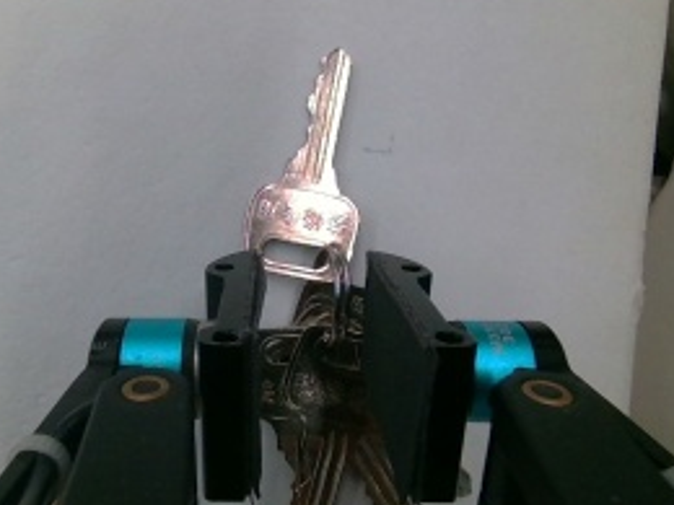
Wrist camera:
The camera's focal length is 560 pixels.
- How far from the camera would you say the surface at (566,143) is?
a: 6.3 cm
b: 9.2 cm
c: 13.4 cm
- c: 13.4 cm
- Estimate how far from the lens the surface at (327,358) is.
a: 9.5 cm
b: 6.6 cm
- a: 9.5 cm
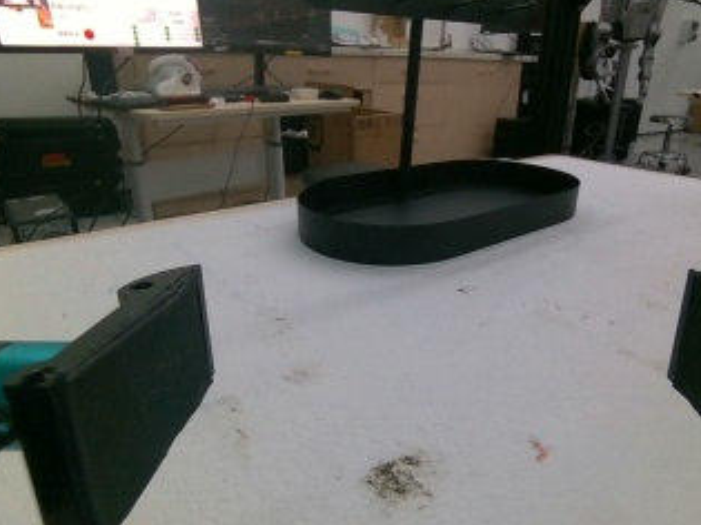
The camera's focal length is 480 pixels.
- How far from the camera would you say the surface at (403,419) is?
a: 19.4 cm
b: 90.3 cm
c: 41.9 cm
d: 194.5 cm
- a: 19.4 cm
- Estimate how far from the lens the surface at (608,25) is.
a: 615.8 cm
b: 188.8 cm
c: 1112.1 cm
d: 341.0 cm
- d: 341.0 cm
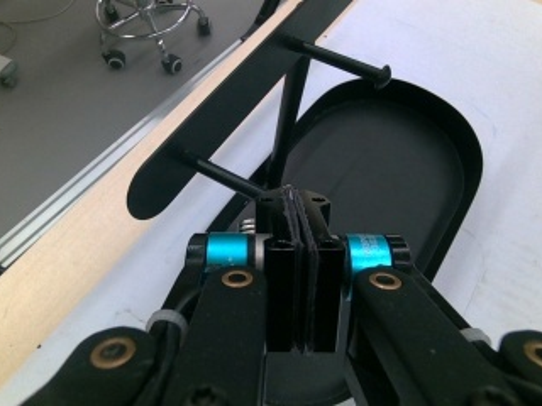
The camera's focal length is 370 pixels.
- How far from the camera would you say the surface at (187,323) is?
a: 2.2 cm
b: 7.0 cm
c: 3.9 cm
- b: 7.0 cm
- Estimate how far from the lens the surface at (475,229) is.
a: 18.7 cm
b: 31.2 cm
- b: 31.2 cm
